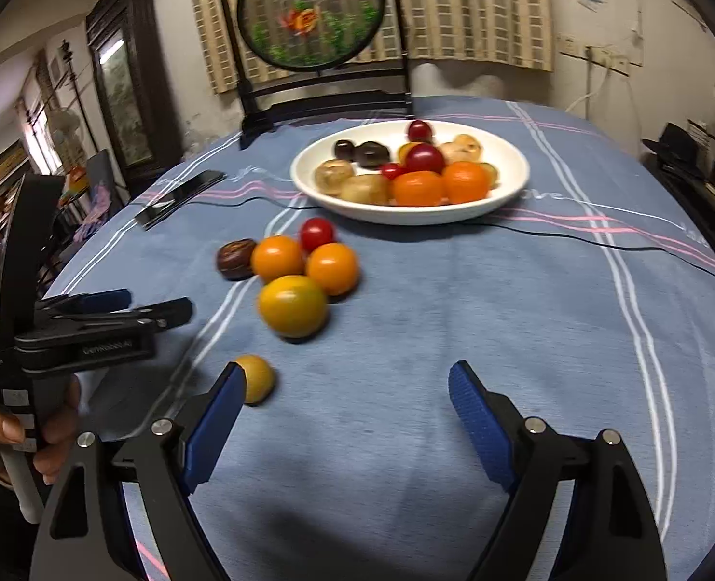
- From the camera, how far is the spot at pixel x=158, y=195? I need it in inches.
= 16.1
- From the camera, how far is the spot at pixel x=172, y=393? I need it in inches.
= 6.4
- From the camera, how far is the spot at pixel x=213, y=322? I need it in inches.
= 8.0
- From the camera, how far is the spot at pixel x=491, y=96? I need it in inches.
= 34.6
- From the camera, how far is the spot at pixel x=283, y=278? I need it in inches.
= 6.9
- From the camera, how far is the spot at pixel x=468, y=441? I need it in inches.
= 4.8
